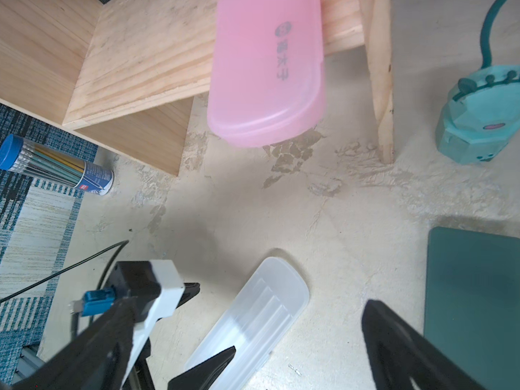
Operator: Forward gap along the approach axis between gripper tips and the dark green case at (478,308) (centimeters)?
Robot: Roughly 8.7 cm ahead of the tips.
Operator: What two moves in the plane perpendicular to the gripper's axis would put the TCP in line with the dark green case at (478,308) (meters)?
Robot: It's 0.209 m right and 0.109 m down.
